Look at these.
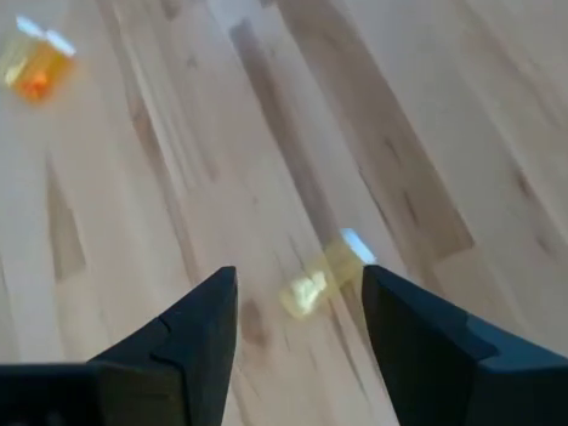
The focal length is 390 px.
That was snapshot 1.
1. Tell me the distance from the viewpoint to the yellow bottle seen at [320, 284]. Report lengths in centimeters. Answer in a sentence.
The yellow bottle seen at [320, 284] lies at roughly 25.6 centimeters from the camera.
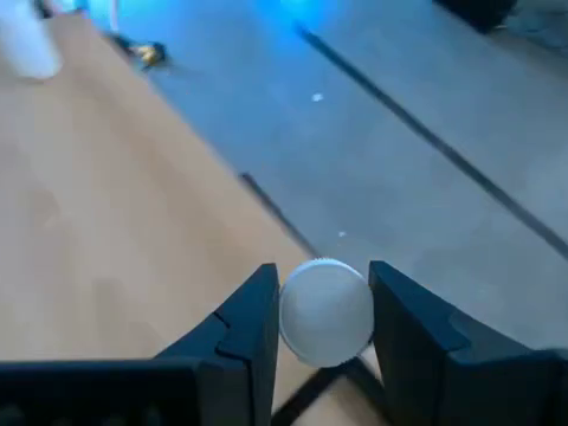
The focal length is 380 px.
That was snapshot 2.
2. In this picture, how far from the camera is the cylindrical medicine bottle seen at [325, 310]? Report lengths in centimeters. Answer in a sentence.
The camera is separated from the cylindrical medicine bottle seen at [325, 310] by 9.3 centimeters.
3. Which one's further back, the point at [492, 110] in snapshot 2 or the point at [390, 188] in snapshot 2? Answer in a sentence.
Between the point at [390, 188] in snapshot 2 and the point at [492, 110] in snapshot 2, the one that lies farther from the camera is the point at [492, 110] in snapshot 2.
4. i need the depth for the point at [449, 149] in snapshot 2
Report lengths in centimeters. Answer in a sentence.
From where the picture was taken, the point at [449, 149] in snapshot 2 is about 179.9 centimeters away.
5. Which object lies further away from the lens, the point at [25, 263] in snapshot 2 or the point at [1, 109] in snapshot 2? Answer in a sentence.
Between the point at [25, 263] in snapshot 2 and the point at [1, 109] in snapshot 2, the one lying at greater depth is the point at [1, 109] in snapshot 2.
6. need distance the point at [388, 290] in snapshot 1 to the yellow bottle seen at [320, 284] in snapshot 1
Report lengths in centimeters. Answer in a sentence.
The yellow bottle seen at [320, 284] in snapshot 1 lies at a distance from the point at [388, 290] in snapshot 1 of about 16.9 centimeters.
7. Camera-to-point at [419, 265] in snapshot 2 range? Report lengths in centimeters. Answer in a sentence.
The distance from the camera to the point at [419, 265] in snapshot 2 is 147.2 centimeters.
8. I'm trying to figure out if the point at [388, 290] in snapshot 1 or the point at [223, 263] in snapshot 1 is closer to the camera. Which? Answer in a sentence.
Of the point at [388, 290] in snapshot 1 and the point at [223, 263] in snapshot 1, the shallower in depth is the point at [388, 290] in snapshot 1.
